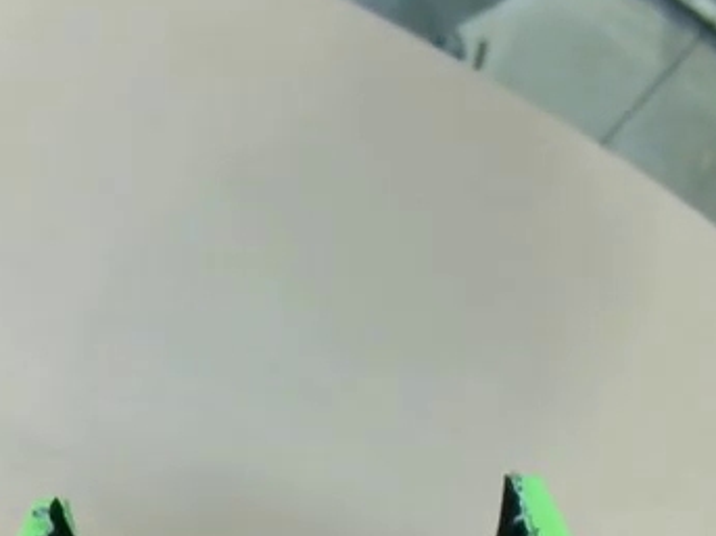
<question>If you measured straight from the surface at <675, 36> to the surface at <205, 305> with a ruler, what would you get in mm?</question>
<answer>Approx. 1904 millimeters.</answer>
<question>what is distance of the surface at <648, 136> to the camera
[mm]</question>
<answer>Approx. 1749 millimeters.</answer>
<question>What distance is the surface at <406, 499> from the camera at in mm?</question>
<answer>Approx. 375 millimeters.</answer>
